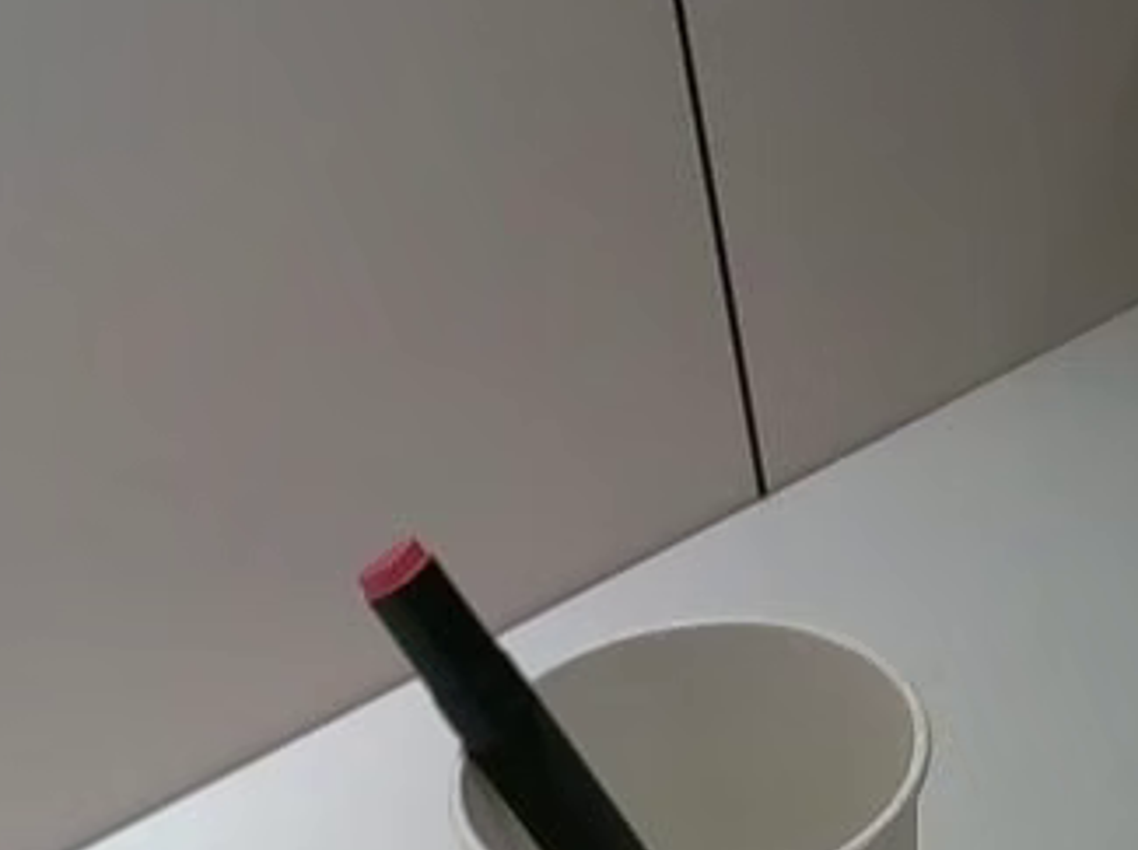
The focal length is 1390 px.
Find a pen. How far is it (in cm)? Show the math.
Location: (512, 736)
Opposite edges: (471, 768), (547, 711)
Apparent size = √((547 - 471)² + (768 - 711)²) = 95 px
Real size ≈ 1.7 cm
Distance = focal length × real size / apparent size = 1390 × 1.7 / 95 = 24.9 cm
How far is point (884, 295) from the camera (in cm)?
58.3
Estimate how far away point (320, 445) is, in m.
0.471
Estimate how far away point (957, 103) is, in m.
0.571
